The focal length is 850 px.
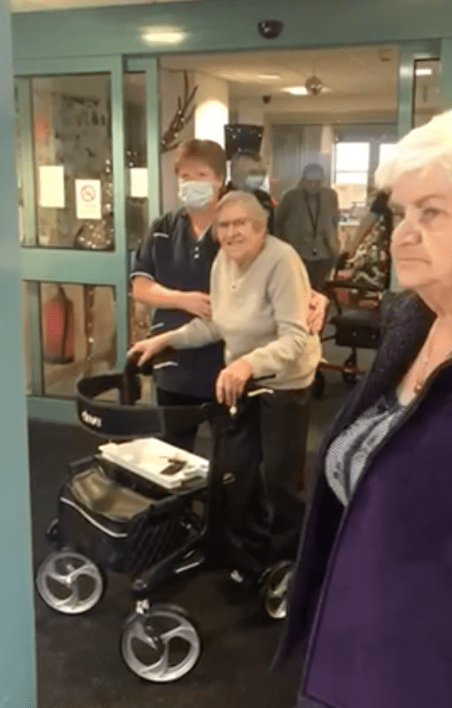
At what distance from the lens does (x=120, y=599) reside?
2.85 metres

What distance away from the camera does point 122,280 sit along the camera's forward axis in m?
4.48

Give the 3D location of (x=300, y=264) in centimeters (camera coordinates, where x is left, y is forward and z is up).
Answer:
(-22, 249, 26)

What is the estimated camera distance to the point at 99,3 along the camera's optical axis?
418 cm

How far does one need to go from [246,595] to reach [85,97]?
2804 millimetres

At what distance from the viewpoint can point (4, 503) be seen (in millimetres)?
1478

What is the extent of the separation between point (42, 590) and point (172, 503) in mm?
652

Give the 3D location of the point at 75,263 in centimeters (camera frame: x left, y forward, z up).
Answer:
(80, 456, 48)

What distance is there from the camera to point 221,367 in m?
2.70

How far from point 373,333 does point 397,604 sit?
4.00 meters

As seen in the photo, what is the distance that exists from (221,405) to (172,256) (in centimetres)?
66

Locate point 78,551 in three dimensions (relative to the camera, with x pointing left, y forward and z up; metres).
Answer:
(0.43, 2.50, -0.58)

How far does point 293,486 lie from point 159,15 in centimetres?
268

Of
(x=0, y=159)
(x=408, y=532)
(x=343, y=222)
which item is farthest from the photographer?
(x=343, y=222)

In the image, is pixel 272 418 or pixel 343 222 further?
pixel 343 222

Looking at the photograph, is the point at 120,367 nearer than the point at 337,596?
No

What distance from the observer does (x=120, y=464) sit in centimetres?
258

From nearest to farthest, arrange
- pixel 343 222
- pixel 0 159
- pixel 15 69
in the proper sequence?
1. pixel 0 159
2. pixel 15 69
3. pixel 343 222

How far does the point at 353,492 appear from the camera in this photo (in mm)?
1138

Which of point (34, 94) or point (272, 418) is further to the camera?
point (34, 94)

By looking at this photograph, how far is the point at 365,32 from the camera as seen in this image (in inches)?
154

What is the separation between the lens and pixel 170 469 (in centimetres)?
256

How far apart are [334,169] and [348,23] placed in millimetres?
7657
